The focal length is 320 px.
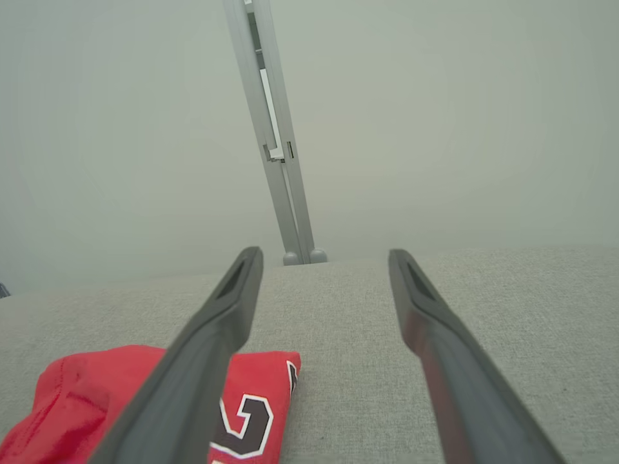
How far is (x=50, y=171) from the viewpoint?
0.780 metres

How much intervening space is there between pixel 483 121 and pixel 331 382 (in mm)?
570

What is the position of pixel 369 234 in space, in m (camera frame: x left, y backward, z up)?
(-0.138, -0.731, -0.006)

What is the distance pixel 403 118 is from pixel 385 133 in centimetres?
4.2

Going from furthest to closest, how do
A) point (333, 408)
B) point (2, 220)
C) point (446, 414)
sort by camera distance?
point (2, 220) → point (333, 408) → point (446, 414)

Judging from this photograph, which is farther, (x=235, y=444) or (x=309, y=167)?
(x=309, y=167)

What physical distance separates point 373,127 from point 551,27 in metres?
0.338

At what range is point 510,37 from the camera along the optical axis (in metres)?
0.536

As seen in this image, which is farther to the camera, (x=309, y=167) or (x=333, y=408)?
(x=309, y=167)

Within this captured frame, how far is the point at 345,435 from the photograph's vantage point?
220mm

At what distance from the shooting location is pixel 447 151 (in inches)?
24.84

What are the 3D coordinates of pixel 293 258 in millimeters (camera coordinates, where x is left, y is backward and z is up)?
(39, -782, -66)

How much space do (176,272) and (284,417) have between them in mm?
723

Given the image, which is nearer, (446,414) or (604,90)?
(446,414)

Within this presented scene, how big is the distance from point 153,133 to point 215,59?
215 millimetres

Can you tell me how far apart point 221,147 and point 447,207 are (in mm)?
505

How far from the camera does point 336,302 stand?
359 mm

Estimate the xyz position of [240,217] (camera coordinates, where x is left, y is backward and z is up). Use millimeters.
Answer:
(163, -760, 34)

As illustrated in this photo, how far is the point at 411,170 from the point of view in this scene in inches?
25.83

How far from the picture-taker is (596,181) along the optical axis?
61.4 cm

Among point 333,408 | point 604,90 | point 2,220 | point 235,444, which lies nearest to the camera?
point 235,444

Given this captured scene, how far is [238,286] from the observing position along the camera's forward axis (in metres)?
0.091

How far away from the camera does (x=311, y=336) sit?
313 millimetres
